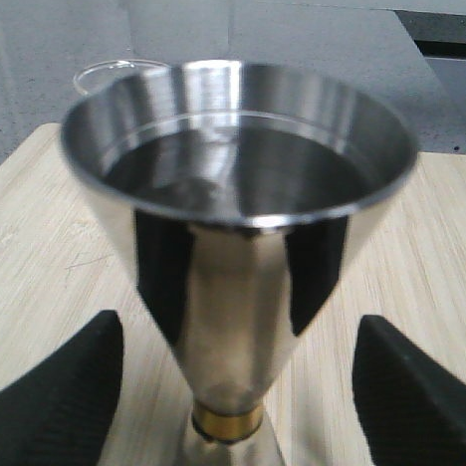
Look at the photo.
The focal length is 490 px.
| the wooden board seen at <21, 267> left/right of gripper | left |
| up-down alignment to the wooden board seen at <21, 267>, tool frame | down: 1 in |
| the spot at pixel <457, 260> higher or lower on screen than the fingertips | higher |
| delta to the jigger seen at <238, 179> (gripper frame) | left: 0 in, up: 2 in, back: 1 in |
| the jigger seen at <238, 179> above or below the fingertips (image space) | above |
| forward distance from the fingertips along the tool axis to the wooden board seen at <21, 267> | 4 in |
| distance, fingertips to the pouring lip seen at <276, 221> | 3 in |
